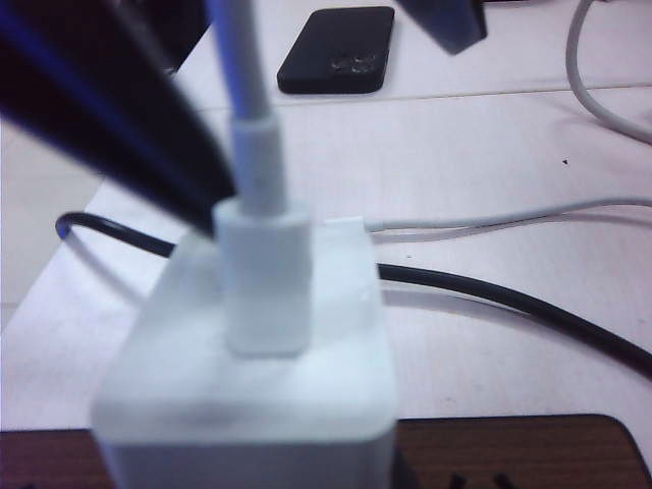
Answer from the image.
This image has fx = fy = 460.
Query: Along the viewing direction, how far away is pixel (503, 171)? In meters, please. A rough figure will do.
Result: Approximately 0.27 m.
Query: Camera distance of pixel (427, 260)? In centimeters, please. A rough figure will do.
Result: Approximately 23 cm.
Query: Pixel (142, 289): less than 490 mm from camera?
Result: Yep.
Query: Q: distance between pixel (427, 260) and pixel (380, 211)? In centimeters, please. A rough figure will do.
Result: Approximately 4 cm.
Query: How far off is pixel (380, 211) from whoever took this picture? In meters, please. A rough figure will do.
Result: Approximately 0.25 m.
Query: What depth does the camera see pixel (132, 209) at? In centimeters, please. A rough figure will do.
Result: Approximately 28 cm.
